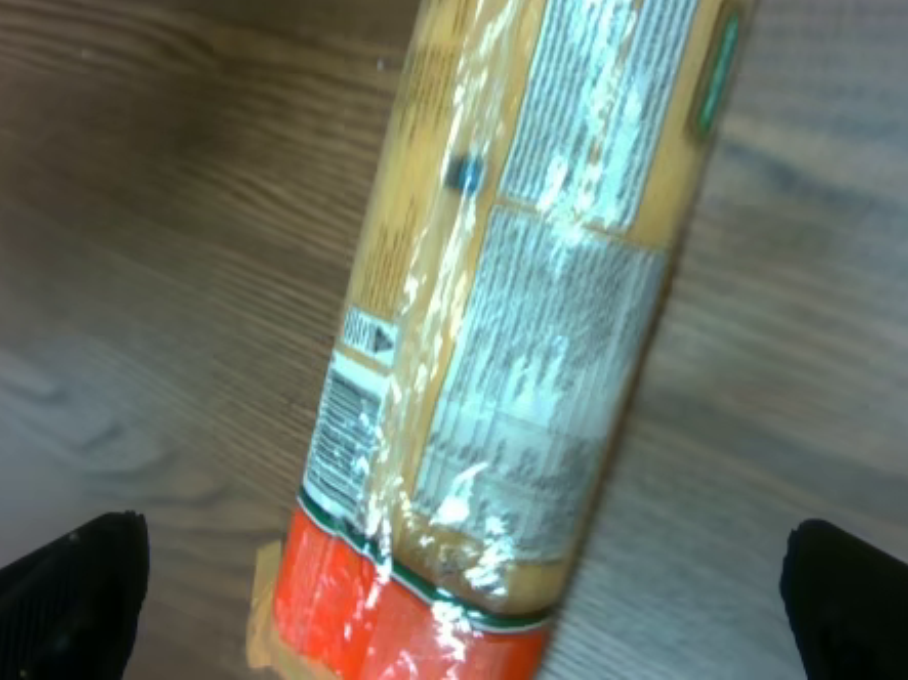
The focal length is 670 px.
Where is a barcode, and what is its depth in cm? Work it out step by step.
Pixel: (349, 402)
Edge pixels: (330, 511), (358, 366)
Size in pixels = √((358 - 330)² + (511 - 366)²) = 148 px
Real size ≈ 4.4 cm
Depth = focal length × real size / size in pixels = 670 × 4.4 / 148 = 19.9 cm
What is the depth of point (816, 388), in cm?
16.2
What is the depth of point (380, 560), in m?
0.182
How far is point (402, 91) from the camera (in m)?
0.185
